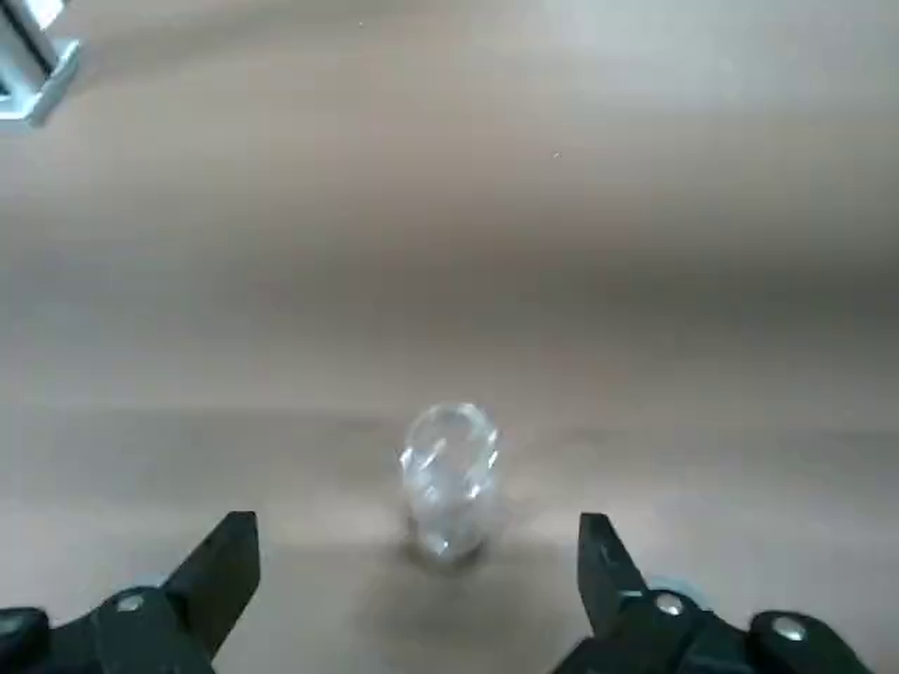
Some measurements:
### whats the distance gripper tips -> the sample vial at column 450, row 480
1.9 in

